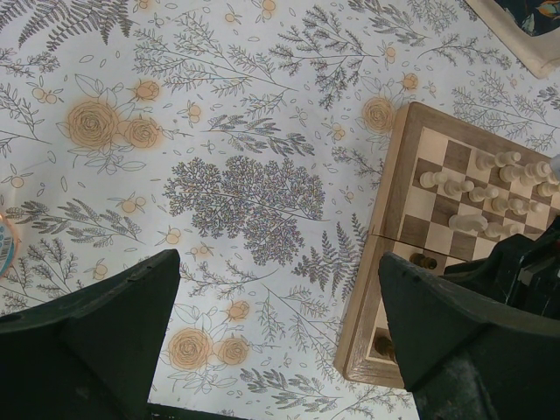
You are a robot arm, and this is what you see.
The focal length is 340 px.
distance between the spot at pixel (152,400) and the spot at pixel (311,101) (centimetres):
32.3
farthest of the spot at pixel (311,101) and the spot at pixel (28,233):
spot at pixel (311,101)
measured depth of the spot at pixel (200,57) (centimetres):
32.0
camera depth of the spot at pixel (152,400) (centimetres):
30.8
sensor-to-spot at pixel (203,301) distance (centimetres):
32.0
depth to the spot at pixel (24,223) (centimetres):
28.3
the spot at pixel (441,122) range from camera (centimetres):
35.5
